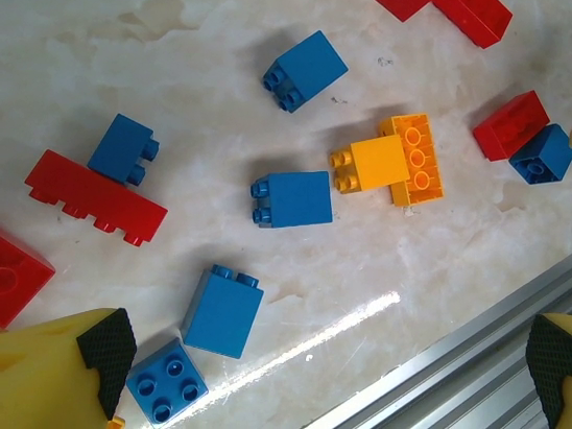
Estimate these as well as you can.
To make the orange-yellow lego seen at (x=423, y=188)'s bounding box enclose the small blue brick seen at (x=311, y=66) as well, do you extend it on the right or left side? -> left
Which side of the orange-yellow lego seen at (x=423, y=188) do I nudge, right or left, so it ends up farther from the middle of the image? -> left
